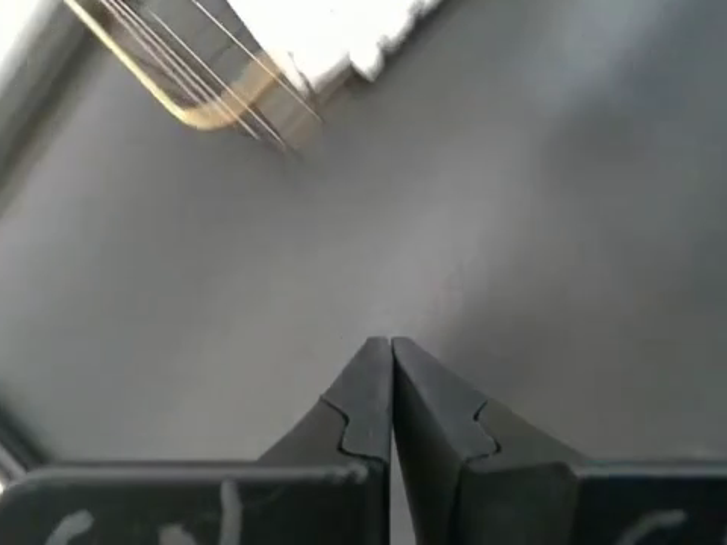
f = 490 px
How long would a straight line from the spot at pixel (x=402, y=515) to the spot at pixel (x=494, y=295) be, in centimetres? Just about 14cm.
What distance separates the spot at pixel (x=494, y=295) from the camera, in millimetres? Approximately 294mm.
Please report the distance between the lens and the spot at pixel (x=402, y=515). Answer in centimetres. Maybe 29cm.
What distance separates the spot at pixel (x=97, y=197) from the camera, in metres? The depth is 0.36m.
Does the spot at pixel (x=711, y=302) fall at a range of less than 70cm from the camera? Yes.
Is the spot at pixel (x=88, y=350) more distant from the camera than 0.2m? Yes.
